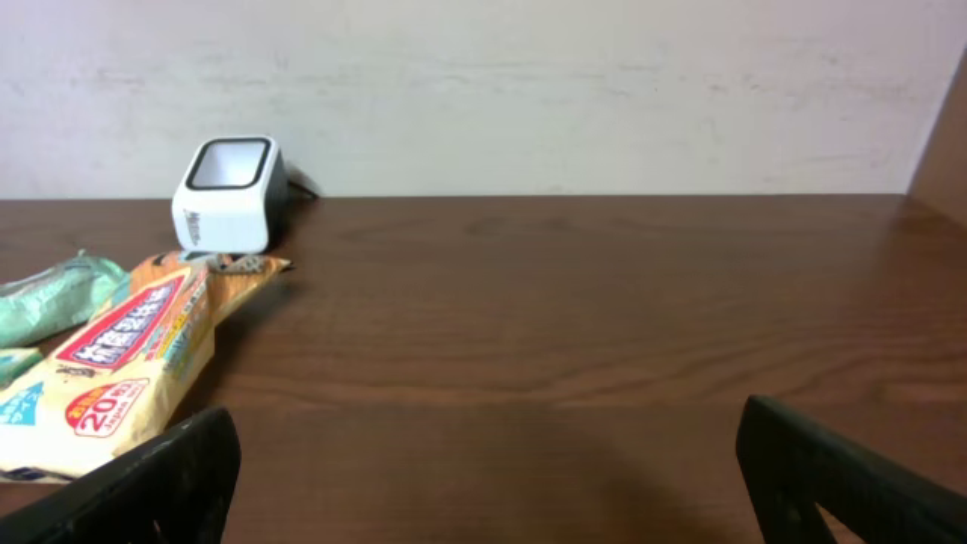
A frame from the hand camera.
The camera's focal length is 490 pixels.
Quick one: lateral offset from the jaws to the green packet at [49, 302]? 0.330m left
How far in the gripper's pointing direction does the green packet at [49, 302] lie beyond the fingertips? about 0.252m
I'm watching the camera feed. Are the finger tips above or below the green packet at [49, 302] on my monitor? below
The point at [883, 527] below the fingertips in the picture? yes
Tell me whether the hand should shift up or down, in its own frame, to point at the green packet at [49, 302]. down
